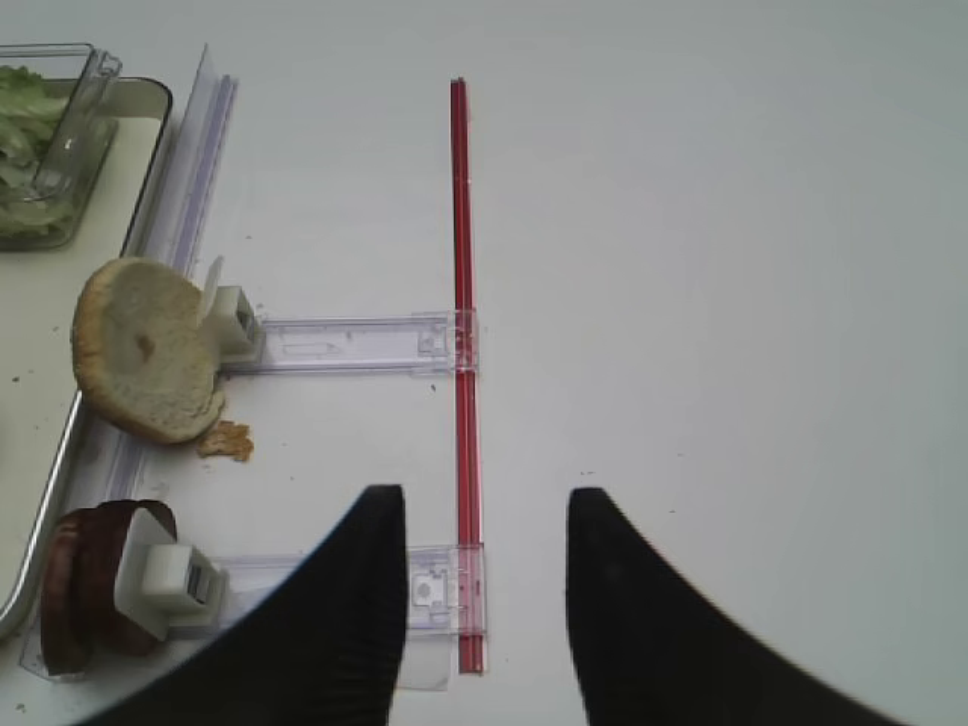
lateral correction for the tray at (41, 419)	left
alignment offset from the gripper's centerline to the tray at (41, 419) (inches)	left by 9 / down by 4
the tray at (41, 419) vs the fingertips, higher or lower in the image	higher
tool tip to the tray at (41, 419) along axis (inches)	9
